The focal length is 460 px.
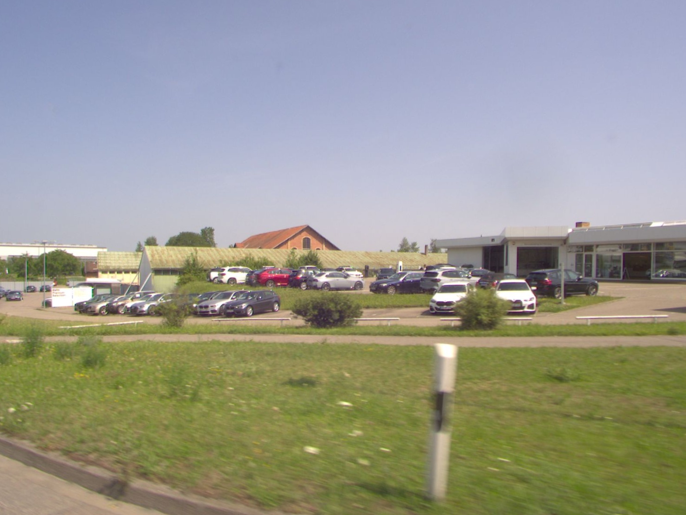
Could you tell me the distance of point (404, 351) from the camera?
1086 centimetres

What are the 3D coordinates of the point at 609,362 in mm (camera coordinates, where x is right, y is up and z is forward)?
(5354, -2043, 9423)

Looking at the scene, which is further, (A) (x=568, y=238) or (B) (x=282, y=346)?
(A) (x=568, y=238)

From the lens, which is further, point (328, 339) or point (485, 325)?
point (485, 325)

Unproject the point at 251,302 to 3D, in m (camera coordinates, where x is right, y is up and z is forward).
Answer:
(-5.51, -2.61, 27.07)

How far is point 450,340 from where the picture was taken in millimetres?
13056

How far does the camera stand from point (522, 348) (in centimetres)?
1102

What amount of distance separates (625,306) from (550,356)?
1579 cm

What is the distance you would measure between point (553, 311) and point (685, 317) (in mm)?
4815

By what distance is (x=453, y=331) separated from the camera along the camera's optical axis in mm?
14435

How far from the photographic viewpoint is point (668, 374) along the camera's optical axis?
8.20 m

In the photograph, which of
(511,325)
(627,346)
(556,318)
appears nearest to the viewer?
(627,346)

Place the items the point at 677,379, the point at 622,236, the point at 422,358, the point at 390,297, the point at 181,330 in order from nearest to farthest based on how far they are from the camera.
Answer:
1. the point at 677,379
2. the point at 422,358
3. the point at 181,330
4. the point at 390,297
5. the point at 622,236

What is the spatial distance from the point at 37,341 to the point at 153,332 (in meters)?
5.73

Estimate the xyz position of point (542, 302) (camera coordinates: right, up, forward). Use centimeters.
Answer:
(1042, -225, 2442)

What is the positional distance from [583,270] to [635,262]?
16695 mm

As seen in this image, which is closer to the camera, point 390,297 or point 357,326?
point 357,326

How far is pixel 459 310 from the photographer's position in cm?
1511

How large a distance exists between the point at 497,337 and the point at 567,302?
12907mm

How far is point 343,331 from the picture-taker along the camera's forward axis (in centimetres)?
1508

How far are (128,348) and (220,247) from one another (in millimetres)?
62289

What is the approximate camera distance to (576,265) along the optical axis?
47.3 metres

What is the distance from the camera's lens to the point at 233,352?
10119mm
